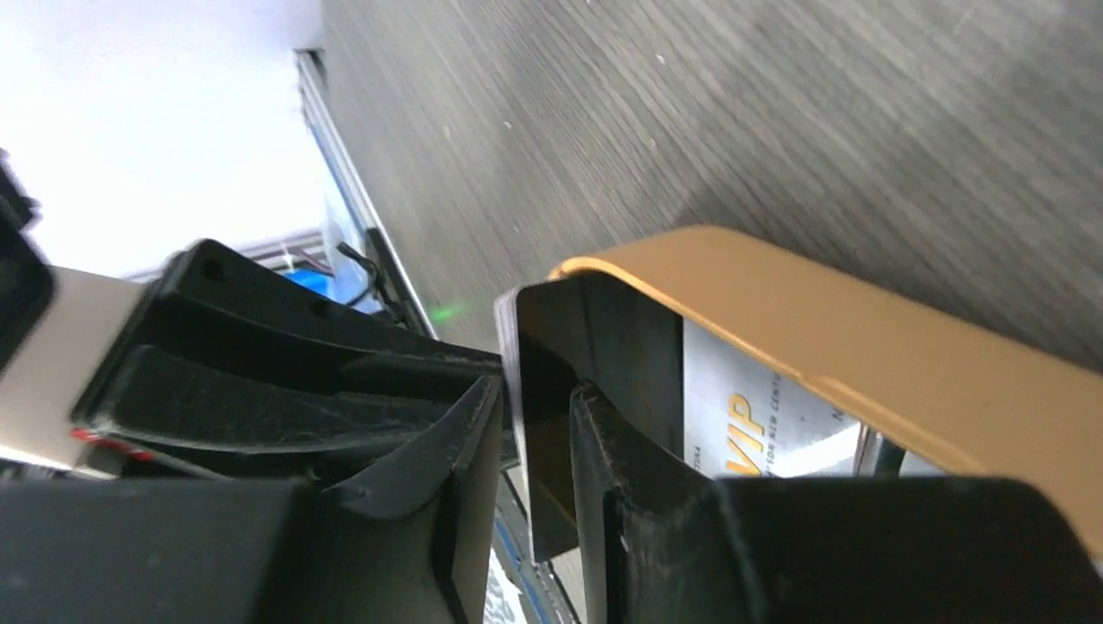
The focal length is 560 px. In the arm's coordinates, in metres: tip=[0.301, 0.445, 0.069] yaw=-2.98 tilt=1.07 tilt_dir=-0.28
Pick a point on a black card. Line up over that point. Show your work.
Black card: pixel (540, 351)
Spot straight below the gripper: (681, 334)
Gap right in the picture ≈ 0.008 m, ignoring height (the point only appears left of the landing spot because of the viewpoint)
Gap up in the picture ≈ 0.015 m, ignoring height (the point only appears below the landing spot because of the viewpoint)
Picture right, in the arm's axes = (cos(yaw), sin(yaw)) = (cos(-2.98), sin(-2.98)) = (-0.987, -0.161)
Picture up, in the arm's axes = (-sin(yaw), cos(yaw)) = (0.161, -0.987)
Move = gap right * picture right + gap up * picture up = 0.008 * (-0.987, -0.161) + 0.015 * (0.161, -0.987) = (-0.005, -0.016) m
Goal = tip + move = (0.301, 0.445) + (-0.005, -0.016) = (0.296, 0.429) m
Distance to move = sqrt((-0.005)^2 + (-0.016)^2) = 0.017 m
Lined up before moving (within 0.02 m)? 0.017 < 0.02, so yes
